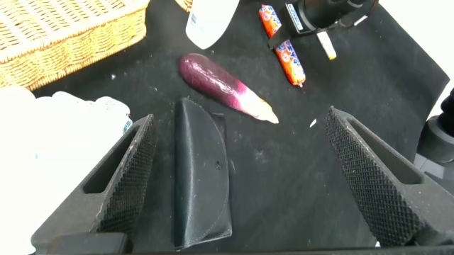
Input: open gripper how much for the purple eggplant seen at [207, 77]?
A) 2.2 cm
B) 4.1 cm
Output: B
